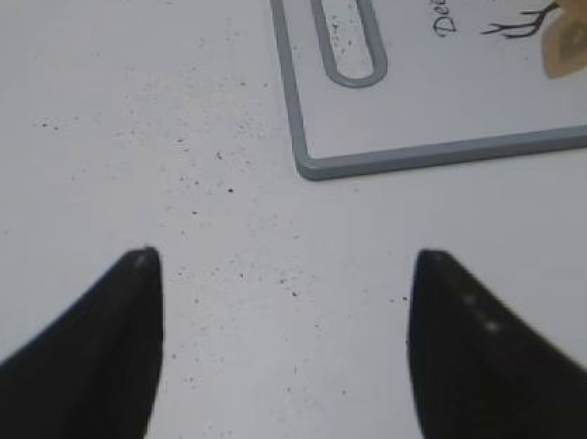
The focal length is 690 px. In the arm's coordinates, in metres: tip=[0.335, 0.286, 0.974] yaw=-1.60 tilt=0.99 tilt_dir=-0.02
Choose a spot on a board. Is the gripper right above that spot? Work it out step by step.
Board: at (445, 86)
Spot straight below the gripper: below the picture
Error right in the picture ~ 0.100 m
Error up in the picture ~ 0.225 m
Picture right, in the arm's axes = (cos(yaw), sin(yaw)) = (cos(-1.60), sin(-1.60)) = (-0.029, -1.000)
Picture up, in the arm's axes = (-sin(yaw), cos(yaw)) = (1.000, -0.029)
Move = error right * picture right + error up * picture up = 0.100 * (-0.029, -1.000) + 0.225 * (1.000, -0.029) = (0.222, -0.107) m
New position = tip + move = (0.335, 0.286) + (0.222, -0.107) = (0.557, 0.179) m
Length of the move = sqrt(0.222**2 + (-0.107)**2) = 0.246 m
Lined up (within 0.02 m)? 0.246 >= 0.02, so no
